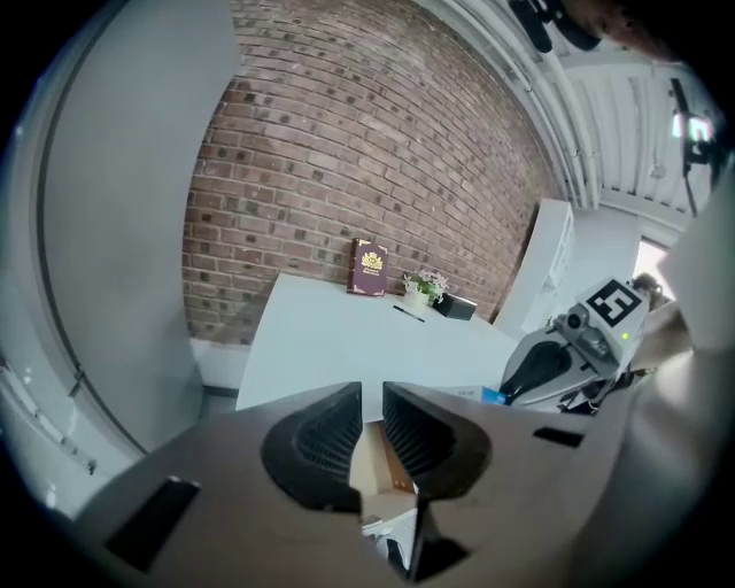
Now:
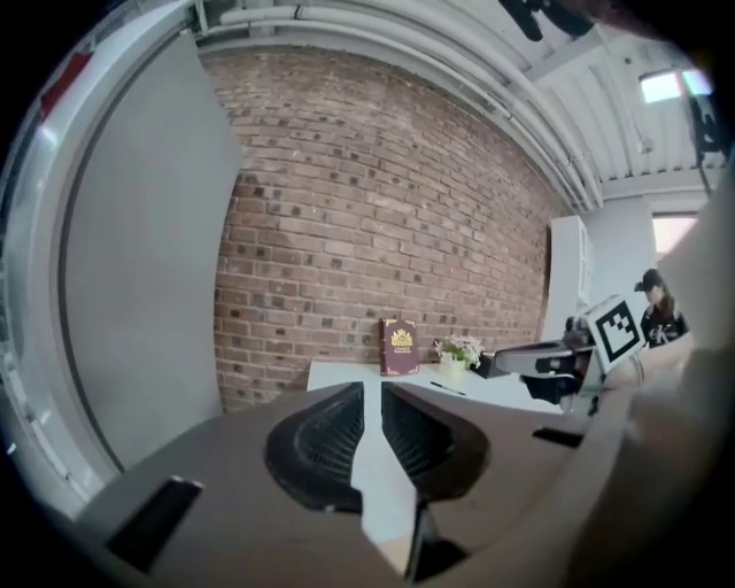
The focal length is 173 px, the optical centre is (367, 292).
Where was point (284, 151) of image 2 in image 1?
[284, 62]
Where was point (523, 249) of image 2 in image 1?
[507, 214]
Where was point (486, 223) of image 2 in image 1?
[477, 176]
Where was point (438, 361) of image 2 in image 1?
[404, 293]
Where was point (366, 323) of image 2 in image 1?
[340, 241]
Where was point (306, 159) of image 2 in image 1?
[305, 72]
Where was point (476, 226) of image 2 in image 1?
[466, 175]
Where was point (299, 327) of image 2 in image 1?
[270, 236]
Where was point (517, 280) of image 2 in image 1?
[494, 241]
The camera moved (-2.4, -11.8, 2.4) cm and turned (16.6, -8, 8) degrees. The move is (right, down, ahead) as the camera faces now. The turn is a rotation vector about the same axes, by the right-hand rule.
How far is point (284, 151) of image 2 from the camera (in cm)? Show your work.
In image 1: (284, 62)
Lens distortion: too large to triangulate
Depth ≈ 54.9 cm
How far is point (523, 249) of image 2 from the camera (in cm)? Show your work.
In image 1: (507, 214)
Lens distortion: too large to triangulate
Depth ≈ 96.9 cm
